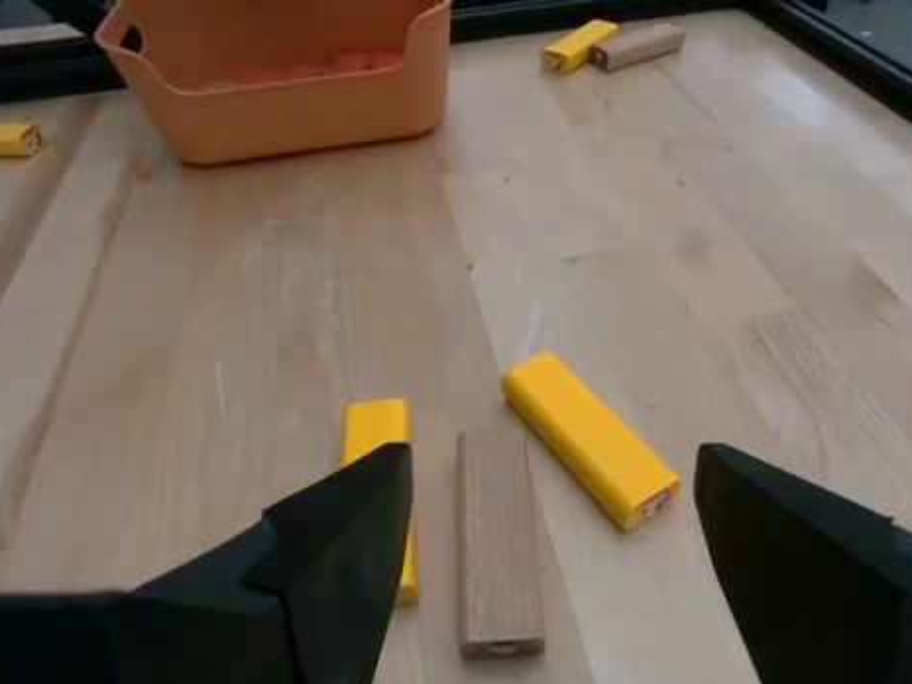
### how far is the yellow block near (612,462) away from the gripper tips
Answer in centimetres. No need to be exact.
11 cm away.

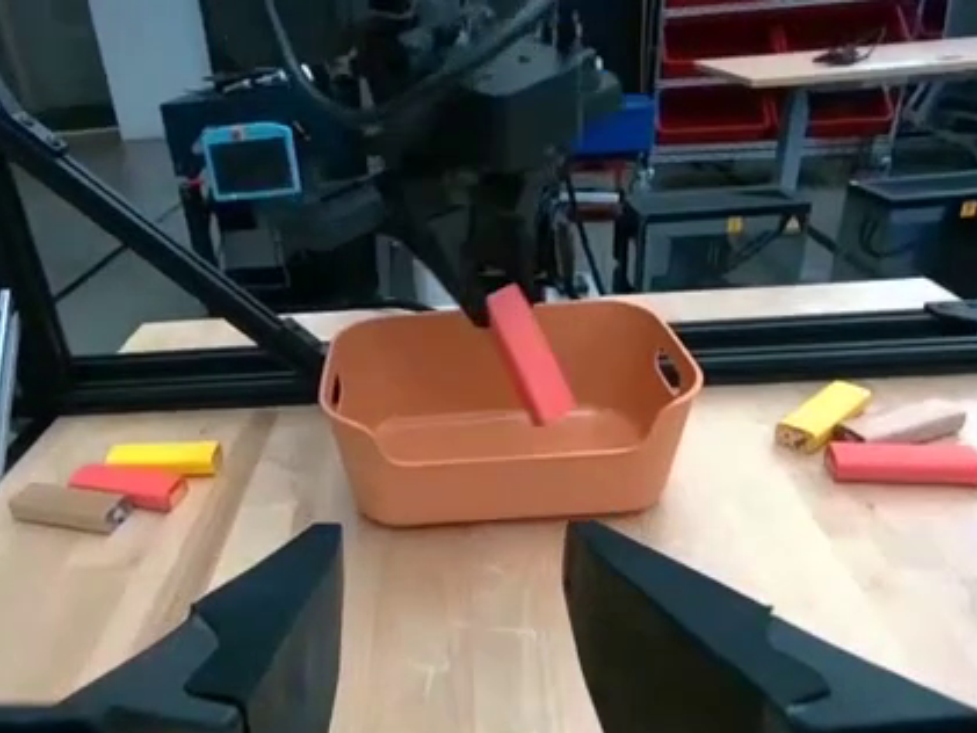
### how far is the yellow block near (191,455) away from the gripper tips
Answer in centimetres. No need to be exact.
41 cm away.

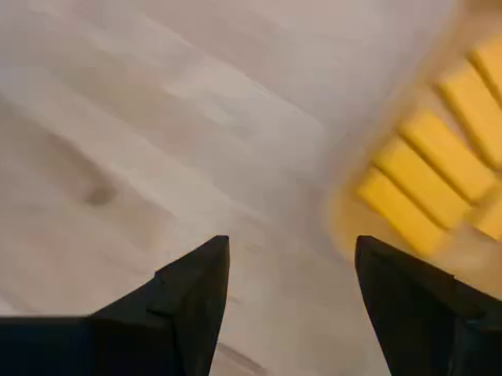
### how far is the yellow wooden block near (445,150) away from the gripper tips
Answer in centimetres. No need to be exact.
19 cm away.

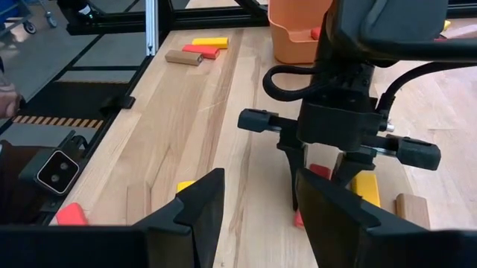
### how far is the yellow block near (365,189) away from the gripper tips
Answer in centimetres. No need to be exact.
20 cm away.

